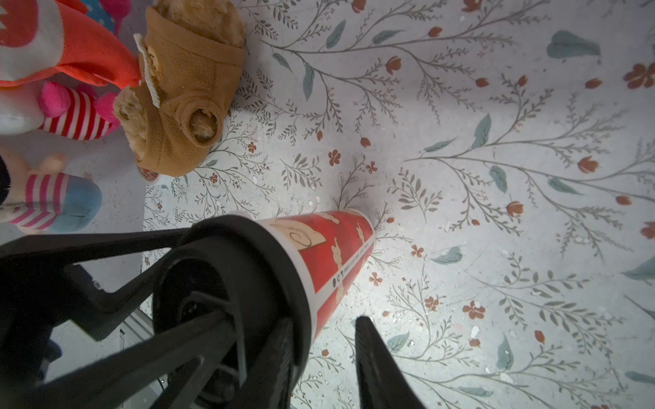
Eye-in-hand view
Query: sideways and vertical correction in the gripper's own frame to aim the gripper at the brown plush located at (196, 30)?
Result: left by 14.2cm, then up by 13.1cm
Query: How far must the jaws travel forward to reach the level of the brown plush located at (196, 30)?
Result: 23.5cm
